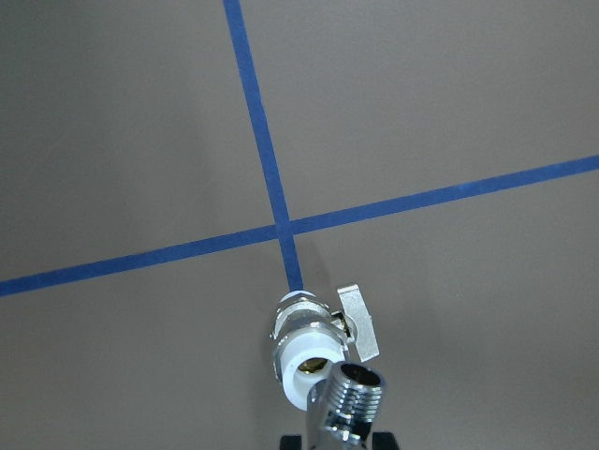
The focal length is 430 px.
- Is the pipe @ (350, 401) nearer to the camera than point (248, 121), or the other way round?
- The pipe @ (350, 401).
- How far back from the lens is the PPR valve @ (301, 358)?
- 21.4 centimetres.
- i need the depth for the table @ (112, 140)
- 28.5 centimetres.
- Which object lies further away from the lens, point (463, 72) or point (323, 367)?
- Point (463, 72).
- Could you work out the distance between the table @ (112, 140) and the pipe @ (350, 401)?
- 22.7 centimetres.
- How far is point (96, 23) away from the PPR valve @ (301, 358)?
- 24.1 centimetres.
